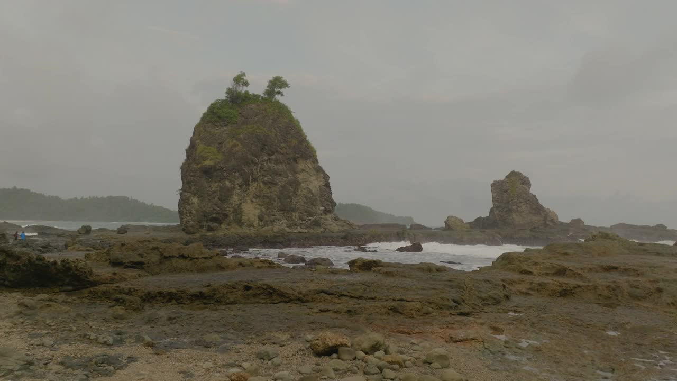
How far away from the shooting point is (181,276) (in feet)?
39.8

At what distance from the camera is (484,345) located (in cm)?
711

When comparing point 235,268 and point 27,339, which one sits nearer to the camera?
point 27,339

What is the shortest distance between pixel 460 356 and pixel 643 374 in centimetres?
266

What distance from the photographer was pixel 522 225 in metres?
53.0

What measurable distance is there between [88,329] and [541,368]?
8031 mm

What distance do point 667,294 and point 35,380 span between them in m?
13.8

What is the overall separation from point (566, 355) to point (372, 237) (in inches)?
1328

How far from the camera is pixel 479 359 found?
654 cm

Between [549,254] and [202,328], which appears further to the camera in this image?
[549,254]

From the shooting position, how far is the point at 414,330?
781 cm

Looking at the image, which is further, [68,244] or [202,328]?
[68,244]

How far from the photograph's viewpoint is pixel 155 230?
42625mm

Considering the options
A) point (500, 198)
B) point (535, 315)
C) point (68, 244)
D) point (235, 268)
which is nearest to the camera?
point (535, 315)

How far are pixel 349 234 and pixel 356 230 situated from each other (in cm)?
645

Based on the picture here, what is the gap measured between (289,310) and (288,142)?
39417 millimetres

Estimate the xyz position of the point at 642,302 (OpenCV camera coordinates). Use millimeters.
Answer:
(8075, 2981, 10438)

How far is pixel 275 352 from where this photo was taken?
254 inches

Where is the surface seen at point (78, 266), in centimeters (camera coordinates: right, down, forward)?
(-674, 198, 1020)

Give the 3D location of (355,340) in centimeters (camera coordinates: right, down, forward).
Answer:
(30, 257, 675)

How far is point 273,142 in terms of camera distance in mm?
45219

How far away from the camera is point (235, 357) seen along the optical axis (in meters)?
6.29

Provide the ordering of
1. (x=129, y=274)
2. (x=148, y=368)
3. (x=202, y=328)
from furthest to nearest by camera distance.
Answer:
(x=129, y=274) → (x=202, y=328) → (x=148, y=368)
